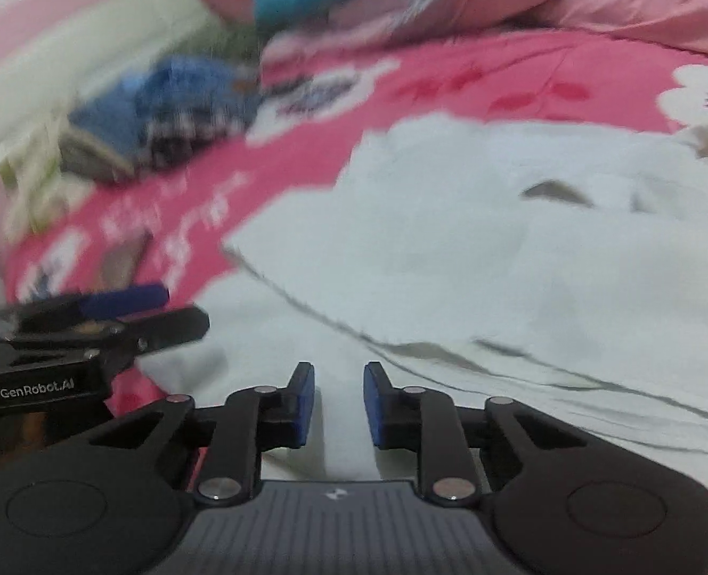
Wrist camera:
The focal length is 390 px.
Seen from the camera, the spot at (128, 222) lies at a depth of 0.455 m.
Seen from the camera, the spot at (600, 327) lies at a depth of 0.149 m.
Seen from the camera, the spot at (339, 325) lies at a depth of 0.207 m.
Seen from the camera, the spot at (623, 40) lies at a depth of 0.388 m.
